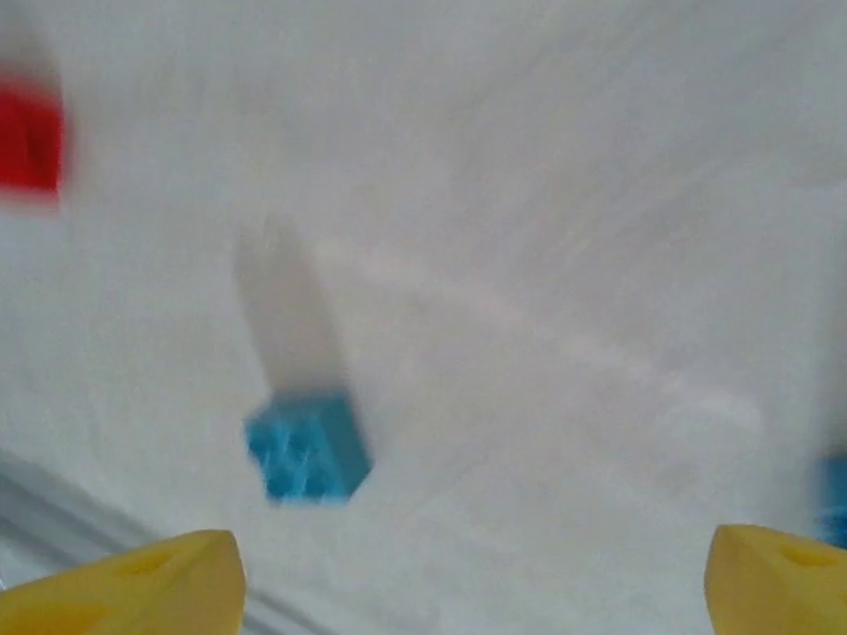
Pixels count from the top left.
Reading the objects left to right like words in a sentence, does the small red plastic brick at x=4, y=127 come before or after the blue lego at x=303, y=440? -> Before
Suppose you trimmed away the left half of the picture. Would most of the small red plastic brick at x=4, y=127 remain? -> No
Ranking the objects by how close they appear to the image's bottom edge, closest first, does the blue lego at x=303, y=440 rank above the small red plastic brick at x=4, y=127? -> Yes
